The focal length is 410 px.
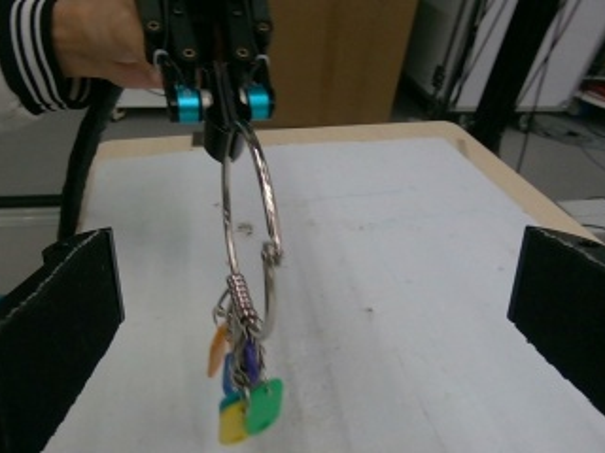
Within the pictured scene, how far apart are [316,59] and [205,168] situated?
1483 millimetres

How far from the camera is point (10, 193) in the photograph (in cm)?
148.9

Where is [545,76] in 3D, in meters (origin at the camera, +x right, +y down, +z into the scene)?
(1.225, -0.763, 2.172)

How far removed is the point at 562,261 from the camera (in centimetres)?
8.6

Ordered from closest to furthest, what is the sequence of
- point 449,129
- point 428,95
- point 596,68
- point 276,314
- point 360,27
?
1. point 276,314
2. point 449,129
3. point 360,27
4. point 428,95
5. point 596,68

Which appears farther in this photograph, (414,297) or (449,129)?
(449,129)

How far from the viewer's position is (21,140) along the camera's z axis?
71.29 inches

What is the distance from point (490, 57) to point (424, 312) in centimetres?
133.4

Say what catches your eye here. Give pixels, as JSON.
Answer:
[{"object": "ring", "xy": [248, 206]}]

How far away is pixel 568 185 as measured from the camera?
1912 mm

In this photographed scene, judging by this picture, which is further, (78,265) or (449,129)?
(449,129)

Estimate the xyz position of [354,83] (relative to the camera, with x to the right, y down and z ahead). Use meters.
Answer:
(0.240, -0.670, 1.951)

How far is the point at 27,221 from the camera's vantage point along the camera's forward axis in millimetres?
1360

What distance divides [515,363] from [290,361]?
6.97 inches

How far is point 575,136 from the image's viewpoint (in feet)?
7.650

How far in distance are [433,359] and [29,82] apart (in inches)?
14.30

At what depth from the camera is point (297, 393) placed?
294mm

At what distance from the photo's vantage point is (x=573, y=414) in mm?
306
